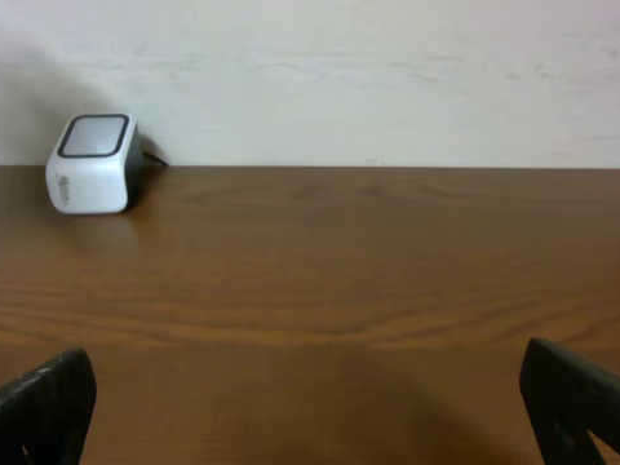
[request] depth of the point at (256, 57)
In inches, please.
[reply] I'd say 20.7 in.
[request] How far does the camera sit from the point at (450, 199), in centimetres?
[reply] Its depth is about 51.8 cm.
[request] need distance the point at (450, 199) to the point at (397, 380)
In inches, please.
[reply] They're about 11.5 in apart.
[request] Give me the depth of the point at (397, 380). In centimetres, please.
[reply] Its depth is about 28.8 cm.
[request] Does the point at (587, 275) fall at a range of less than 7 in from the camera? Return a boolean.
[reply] False
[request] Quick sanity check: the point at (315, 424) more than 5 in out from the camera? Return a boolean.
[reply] True
